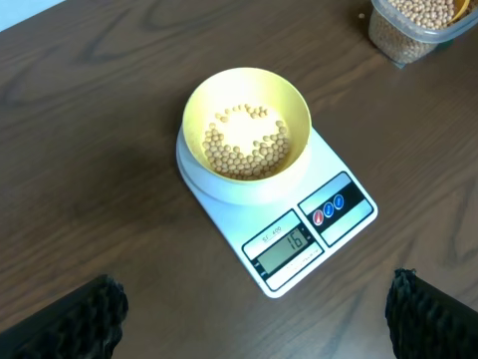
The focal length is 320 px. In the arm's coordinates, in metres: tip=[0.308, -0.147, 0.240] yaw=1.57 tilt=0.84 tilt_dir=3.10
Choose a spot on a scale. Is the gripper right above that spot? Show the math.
Scale: at (286, 233)
Where the gripper would land: (244, 306)
Error right in the image: about 0.042 m
Error up in the image: about 0.069 m
Image right, in the arm's axes = (cos(yaw), sin(yaw)) = (cos(1.57), sin(1.57)) = (0.001, 1.000)
Image up, in the arm's axes = (-sin(yaw), cos(yaw)) = (-1.000, 0.001)
Move = error right * image right + error up * image up = 0.042 * (0.001, 1.000) + 0.069 * (-1.000, 0.001) = (-0.069, 0.042) m
Target = tip + move = (0.308, -0.147) + (-0.069, 0.042) = (0.239, -0.105) m
Distance to move = sqrt((-0.069)^2 + 0.042^2) = 0.081 m
Lined up (within 0.02 m)? 0.081 >= 0.02, so no
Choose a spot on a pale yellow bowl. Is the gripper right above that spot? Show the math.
Pale yellow bowl: at (243, 85)
Where the gripper would land: (244, 306)
Error right in the image: about -0.006 m
Error up in the image: about 0.210 m
Image right, in the arm's axes = (cos(yaw), sin(yaw)) = (cos(1.57), sin(1.57)) = (0.001, 1.000)
Image up, in the arm's axes = (-sin(yaw), cos(yaw)) = (-1.000, 0.001)
Move = error right * image right + error up * image up = -0.006 * (0.001, 1.000) + 0.210 * (-1.000, 0.001) = (-0.210, -0.006) m
Target = tip + move = (0.308, -0.147) + (-0.210, -0.006) = (0.098, -0.153) m
Distance to move = sqrt((-0.210)^2 + (-0.006)^2) = 0.210 m
Lined up (within 0.02 m)? 0.210 >= 0.02, so no
